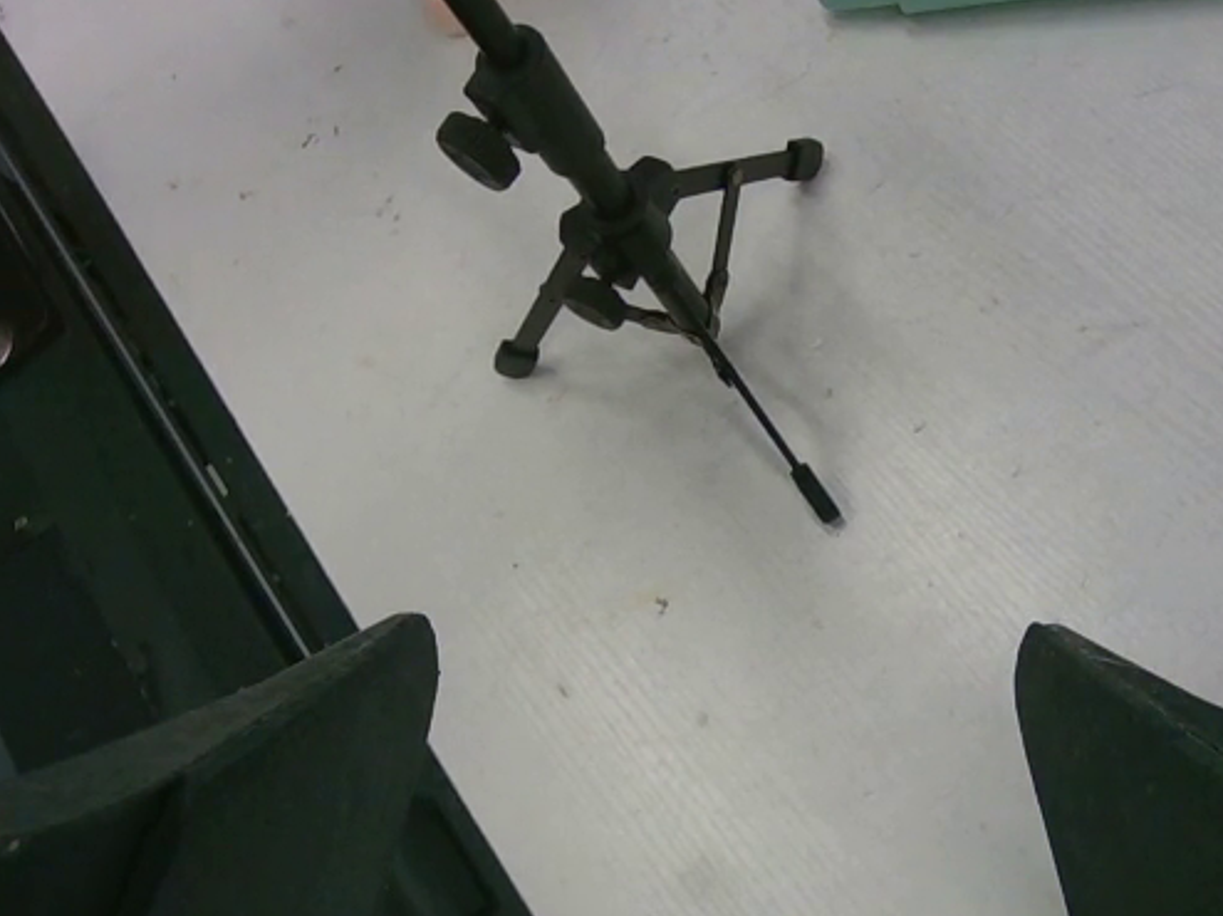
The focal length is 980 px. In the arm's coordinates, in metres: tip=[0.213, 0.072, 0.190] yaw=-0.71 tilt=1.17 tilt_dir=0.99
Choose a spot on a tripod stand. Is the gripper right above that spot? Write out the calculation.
Tripod stand: pixel (637, 241)
Going straight down, the gripper lands at: (890, 734)
Gap right in the image ~ -0.062 m
Gap up in the image ~ 0.146 m
Image right, in the arm's axes = (cos(yaw), sin(yaw)) = (cos(-0.71), sin(-0.71)) = (0.758, -0.652)
Image up, in the arm's axes = (-sin(yaw), cos(yaw)) = (0.652, 0.758)
Move = gap right * image right + gap up * image up = -0.062 * (0.758, -0.652) + 0.146 * (0.652, 0.758) = (0.048, 0.151) m
New position = tip + move = (0.213, 0.072) + (0.048, 0.151) = (0.261, 0.223) m
Length of the move = sqrt(0.048**2 + 0.151**2) = 0.158 m
Lined up (within 0.02 m)? 0.158 >= 0.02, so no
